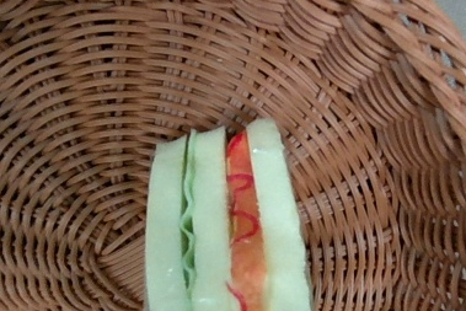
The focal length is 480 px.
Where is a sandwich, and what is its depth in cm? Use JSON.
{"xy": [228, 250], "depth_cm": 14.5}
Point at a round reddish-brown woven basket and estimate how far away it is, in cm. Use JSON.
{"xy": [49, 42], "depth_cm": 18.0}
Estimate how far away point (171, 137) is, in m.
0.189
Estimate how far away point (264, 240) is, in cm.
14.7
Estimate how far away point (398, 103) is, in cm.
16.5
